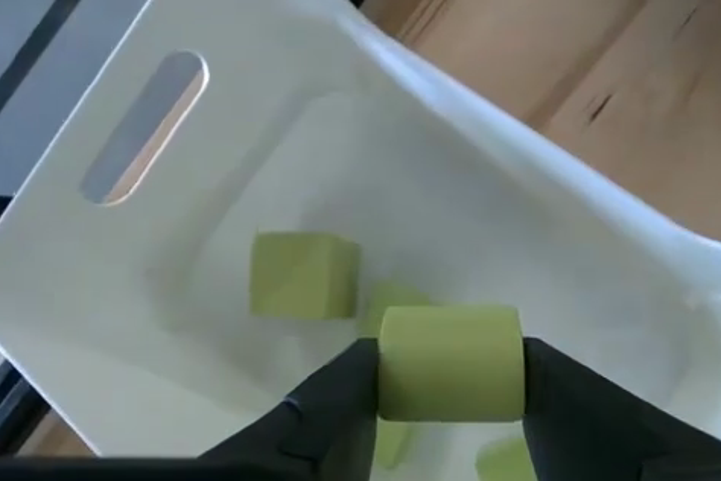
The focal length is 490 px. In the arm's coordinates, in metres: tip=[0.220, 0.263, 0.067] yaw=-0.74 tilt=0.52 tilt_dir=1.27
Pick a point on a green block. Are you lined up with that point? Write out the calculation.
Green block: pixel (449, 361)
Where the gripper would land: (453, 364)
Offset right in the picture ≈ 0.002 m
Offset up in the picture ≈ 0.001 m
Picture right, in the arm's axes = (cos(yaw), sin(yaw)) = (cos(-0.74), sin(-0.74)) = (0.738, -0.674)
Picture up, in the arm's axes = (-sin(yaw), cos(yaw)) = (0.674, 0.738)
Move = offset right × picture right + offset up × picture up = 0.002 × (0.738, -0.674) + 0.001 × (0.674, 0.738) = (0.002, -0.001) m
New position = tip + move = (0.220, 0.263) + (0.002, -0.001) = (0.222, 0.262) m
Distance to move = √(0.002² + (-0.001)²) = 0.002 m
Lined up (within 0.02 m)? 0.002 < 0.02, so yes
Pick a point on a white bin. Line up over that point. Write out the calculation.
White bin: pixel (557, 200)
Where the gripper would land: (453, 364)
Offset right in the picture ≈ 0.027 m
Offset up in the picture ≈ 0.053 m
Picture right, in the arm's axes = (cos(yaw), sin(yaw)) = (cos(-0.74), sin(-0.74)) = (0.738, -0.674)
Picture up, in the arm's axes = (-sin(yaw), cos(yaw)) = (0.674, 0.738)
Move = offset right × picture right + offset up × picture up = 0.027 × (0.738, -0.674) + 0.053 × (0.674, 0.738) = (0.056, 0.021) m
New position = tip + move = (0.220, 0.263) + (0.056, 0.021) = (0.276, 0.284) m
Distance to move = √(0.056² + 0.021²) = 0.060 m
Already lined up (within 0.02 m)? 0.060 ≥ 0.02, so no
